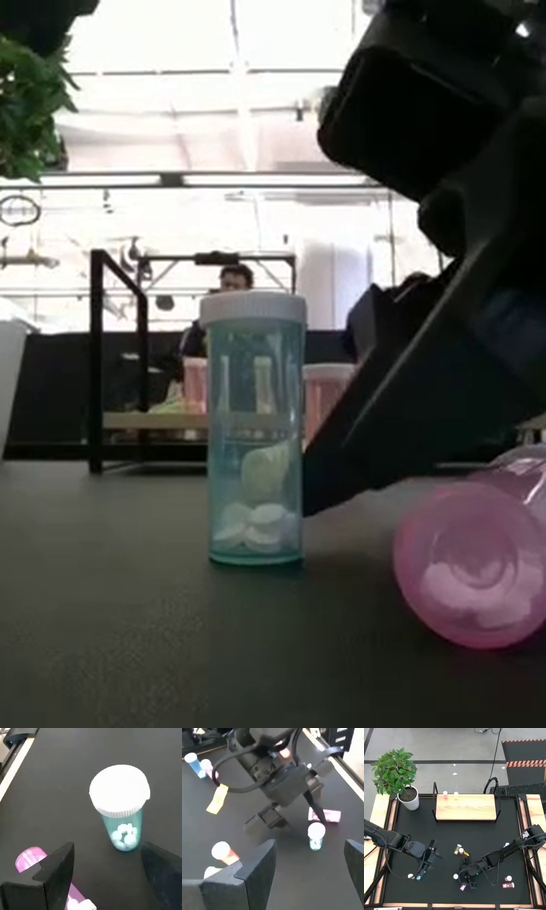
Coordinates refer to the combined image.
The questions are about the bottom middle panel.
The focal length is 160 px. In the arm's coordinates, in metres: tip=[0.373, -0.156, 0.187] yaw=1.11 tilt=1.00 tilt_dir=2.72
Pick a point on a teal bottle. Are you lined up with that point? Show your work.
Teal bottle: pixel (316, 835)
Going straight down, the gripper lands at: (309, 903)
Error right in the image: about 0.016 m
Error up in the image: about 0.089 m
Image right, in the arm's axes = (cos(yaw), sin(yaw)) = (cos(1.11), sin(1.11)) = (0.445, 0.896)
Image up, in the arm's axes = (-sin(yaw), cos(yaw)) = (-0.896, 0.445)
Move = error right * image right + error up * image up = 0.016 * (0.445, 0.896) + 0.089 * (-0.896, 0.445) = (-0.073, 0.054) m
New position = tip + move = (0.373, -0.156) + (-0.073, 0.054) = (0.300, -0.102) m
Length of the move = sqrt((-0.073)^2 + 0.054^2) = 0.091 m
Lined up (within 0.02 m)? 0.091 >= 0.02, so no
